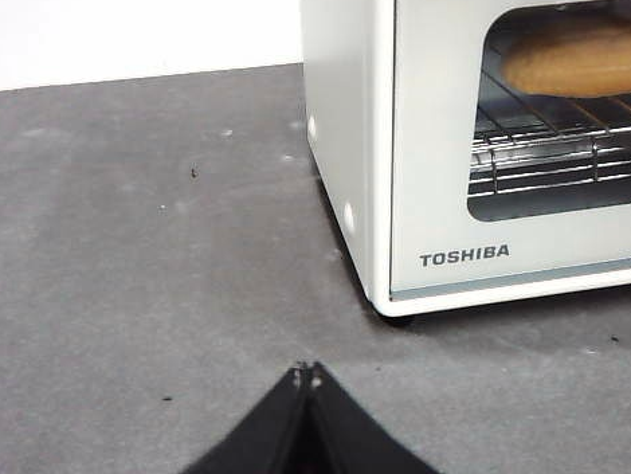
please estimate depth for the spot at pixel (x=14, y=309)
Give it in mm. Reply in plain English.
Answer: The distance between the lens and the spot at pixel (x=14, y=309) is 333 mm.
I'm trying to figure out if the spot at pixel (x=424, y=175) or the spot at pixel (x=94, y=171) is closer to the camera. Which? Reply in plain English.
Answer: Between the spot at pixel (x=424, y=175) and the spot at pixel (x=94, y=171), the one closer to the camera is the spot at pixel (x=424, y=175).
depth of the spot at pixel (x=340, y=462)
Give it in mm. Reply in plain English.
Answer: The distance from the camera to the spot at pixel (x=340, y=462) is 86 mm.
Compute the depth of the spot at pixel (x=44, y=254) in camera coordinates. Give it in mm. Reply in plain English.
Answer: The distance from the camera to the spot at pixel (x=44, y=254) comes out to 380 mm.
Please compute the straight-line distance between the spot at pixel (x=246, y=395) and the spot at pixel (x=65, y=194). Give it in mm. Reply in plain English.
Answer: The vector from the spot at pixel (x=246, y=395) to the spot at pixel (x=65, y=194) has a length of 258 mm.
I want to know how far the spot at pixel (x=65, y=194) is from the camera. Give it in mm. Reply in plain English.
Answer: The distance from the camera to the spot at pixel (x=65, y=194) comes out to 451 mm.
